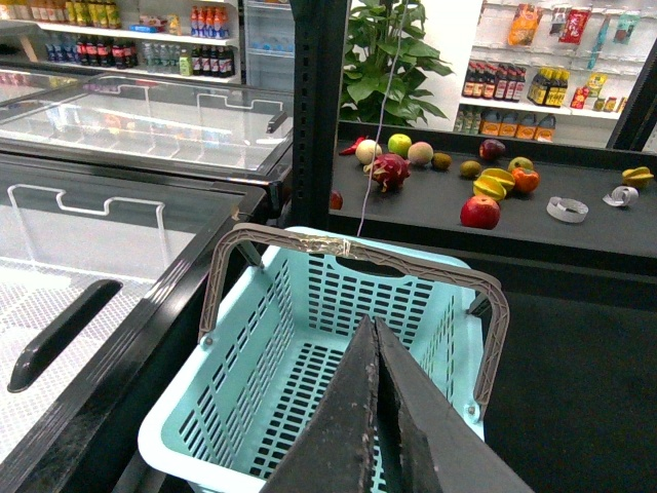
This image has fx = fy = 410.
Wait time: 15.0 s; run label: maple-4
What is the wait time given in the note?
The wait time is 15.0 s.
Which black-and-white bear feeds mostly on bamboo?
The giant panda
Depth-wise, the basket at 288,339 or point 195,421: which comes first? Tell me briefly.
Pretty sure it's point 195,421.
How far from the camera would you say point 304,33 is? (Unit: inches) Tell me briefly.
26.5 in or so.
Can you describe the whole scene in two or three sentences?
An empty pale mint shopping basket with a brown handle sits in front of the camera, with a dark gripper reaching over it. Behind it is a dark counter with assorted fruit, and shelves of bottles and packets stand in the background. To the left are chest-style cases with clear lids, and a leafy green plant is visible at the back.
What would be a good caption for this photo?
A robot gripper hovers over an empty basket in a shop-like setting.
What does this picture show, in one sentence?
It shows a store-like space with a light-coloured basket in the foreground, fruit on a dark counter and shelves stocked with drinks behind.
